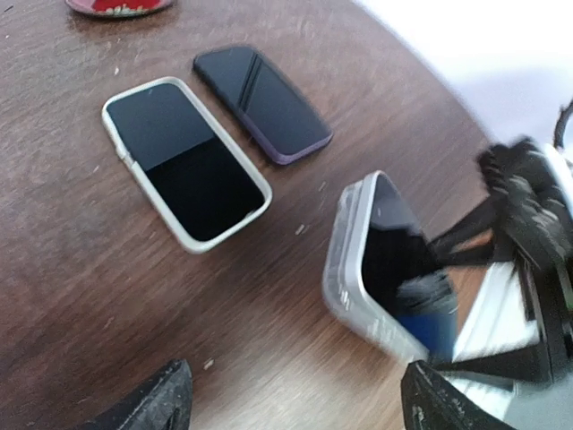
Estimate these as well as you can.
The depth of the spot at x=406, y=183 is 0.308 meters.
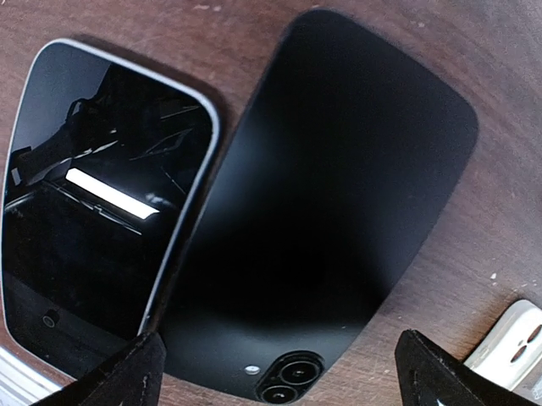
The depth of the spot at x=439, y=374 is 0.068 meters.
